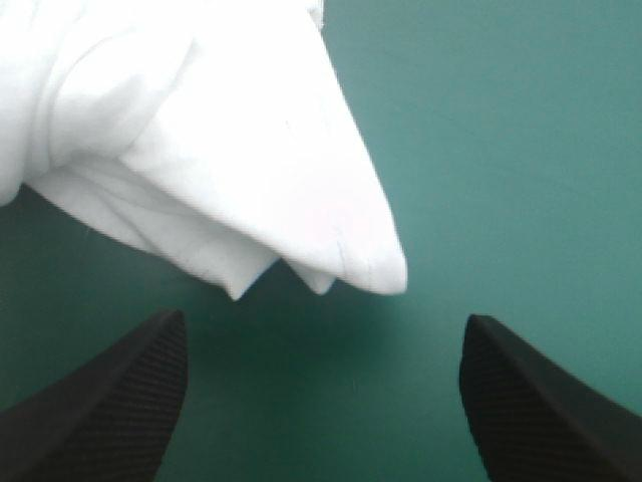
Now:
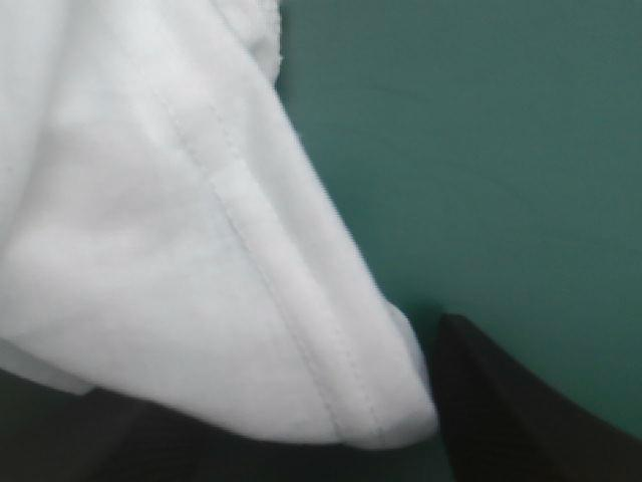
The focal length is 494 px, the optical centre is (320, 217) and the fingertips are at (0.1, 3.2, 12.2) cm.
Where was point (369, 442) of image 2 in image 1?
[361, 275]
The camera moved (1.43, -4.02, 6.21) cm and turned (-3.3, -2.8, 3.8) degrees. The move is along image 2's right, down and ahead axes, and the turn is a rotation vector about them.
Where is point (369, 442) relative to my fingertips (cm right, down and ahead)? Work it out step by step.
Match in image 1: (361, 275)
Lens distortion: small
Without the rotation = (361, 275) rotated by (3.3, 2.8, -3.8) degrees = (388, 243)
Parallax in y = 243 − 442 = -199 px
Pixels from centre = 243 − 217 = 26 px
Depth = (focal length × move down − pixels from centre × move ahead) ÷ parallax = (494 × (-4.02) − 26 × 6.21) ÷ (-199) = (-1985.88 − 161.46) ÷ (-199) = -2147.34 ÷ (-199) = 10.8 cm
Right of the camera = (x − centre x) × depth ÷ focal length = (369 − 320) × 10.8 ÷ 494 = 1.1 cm
Down from the camera = (y − centre y) × depth ÷ focal length = (442 − 217) × 10.8 ÷ 494 = 4.9 cm
From the fingertips = (right, down, depth) − fingertips = (1.1, 4.9, 10.8) − (0.1, 3.2, 12.2) = (1.0, 1.7, -1.4) cm
Between the fingers? maybe
